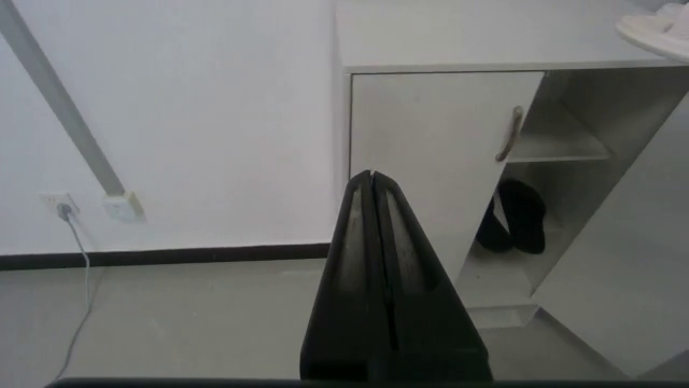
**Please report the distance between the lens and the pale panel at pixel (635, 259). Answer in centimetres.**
Roughly 61.1 centimetres.

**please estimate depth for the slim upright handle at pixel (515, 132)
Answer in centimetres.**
47.0 centimetres from the camera.

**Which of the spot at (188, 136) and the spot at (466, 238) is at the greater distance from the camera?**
The more distant is the spot at (188, 136).

